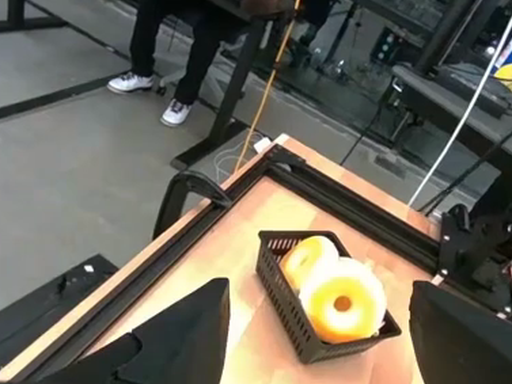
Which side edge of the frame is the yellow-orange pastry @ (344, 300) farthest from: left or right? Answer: Left
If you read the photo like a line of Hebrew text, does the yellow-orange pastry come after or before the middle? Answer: Before
